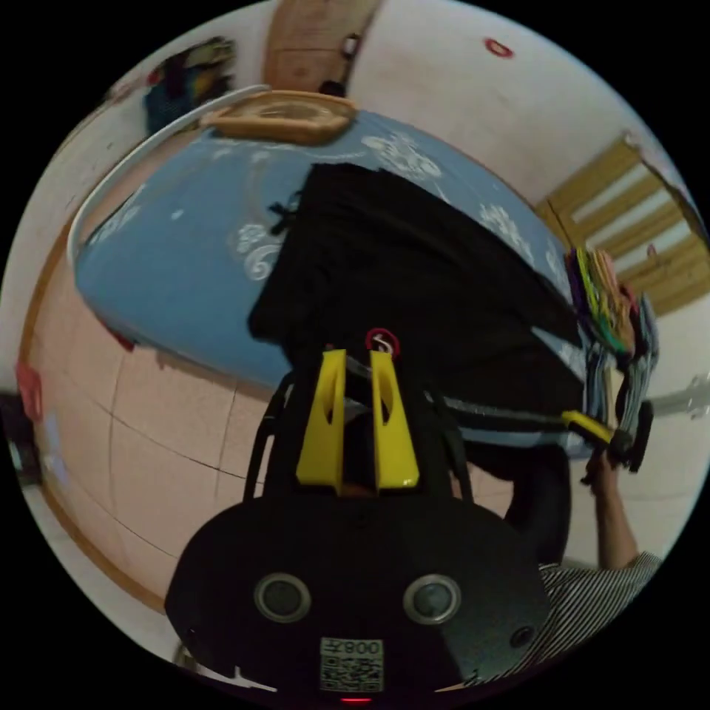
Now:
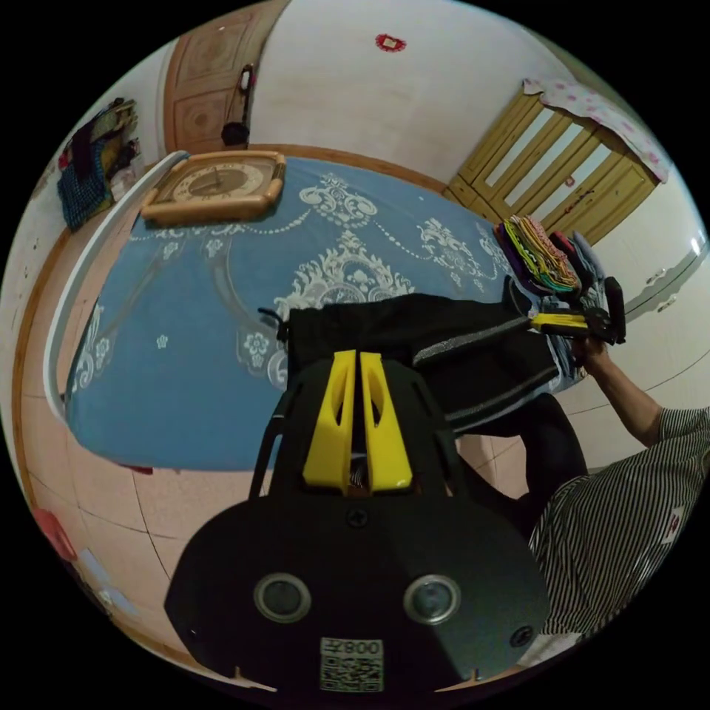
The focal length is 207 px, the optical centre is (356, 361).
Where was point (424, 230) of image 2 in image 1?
[487, 211]
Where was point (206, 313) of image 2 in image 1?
[224, 200]
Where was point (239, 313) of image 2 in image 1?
[251, 206]
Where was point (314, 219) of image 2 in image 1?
[369, 159]
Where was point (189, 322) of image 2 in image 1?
[206, 205]
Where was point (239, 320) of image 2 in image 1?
[249, 212]
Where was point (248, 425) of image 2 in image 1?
[203, 302]
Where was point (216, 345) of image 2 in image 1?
[217, 226]
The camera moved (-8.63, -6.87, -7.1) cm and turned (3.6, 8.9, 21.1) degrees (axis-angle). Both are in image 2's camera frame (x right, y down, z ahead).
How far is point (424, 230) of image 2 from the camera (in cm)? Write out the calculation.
Same point in image 1: (487, 211)
Lens distortion: too large to triangulate
Depth ≈ 54.9 cm
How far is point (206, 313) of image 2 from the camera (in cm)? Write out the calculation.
Same point in image 1: (224, 200)
Lens distortion: too large to triangulate
Depth ≈ 27.6 cm
